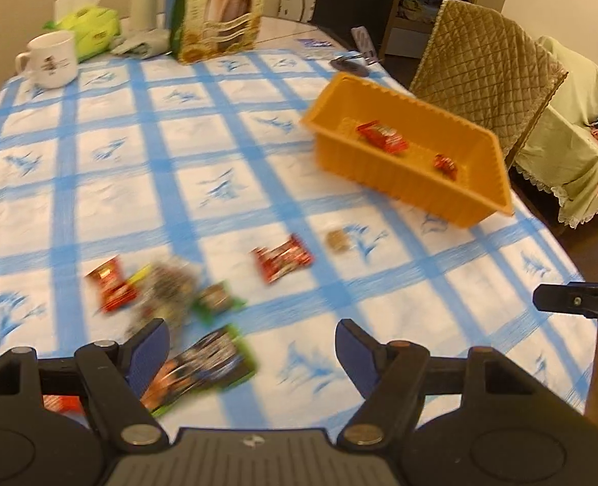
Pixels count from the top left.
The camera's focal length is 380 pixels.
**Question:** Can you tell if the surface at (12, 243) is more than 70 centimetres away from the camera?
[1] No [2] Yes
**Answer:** 1

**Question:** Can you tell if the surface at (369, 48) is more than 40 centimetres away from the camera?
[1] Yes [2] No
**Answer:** 1

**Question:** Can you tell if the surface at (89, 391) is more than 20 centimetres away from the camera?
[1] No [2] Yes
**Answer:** 1

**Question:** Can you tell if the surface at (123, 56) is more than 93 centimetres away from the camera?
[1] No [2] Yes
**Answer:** 1

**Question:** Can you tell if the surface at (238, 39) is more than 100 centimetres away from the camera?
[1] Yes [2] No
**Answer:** 2

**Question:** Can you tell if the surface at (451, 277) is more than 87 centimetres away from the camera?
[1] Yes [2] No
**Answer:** 2

